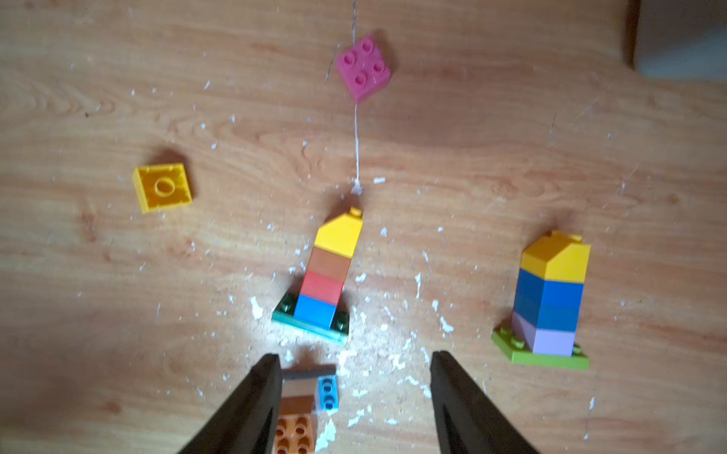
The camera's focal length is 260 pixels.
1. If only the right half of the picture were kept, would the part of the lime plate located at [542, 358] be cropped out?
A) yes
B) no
B
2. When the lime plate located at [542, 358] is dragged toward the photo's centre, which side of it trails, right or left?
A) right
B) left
A
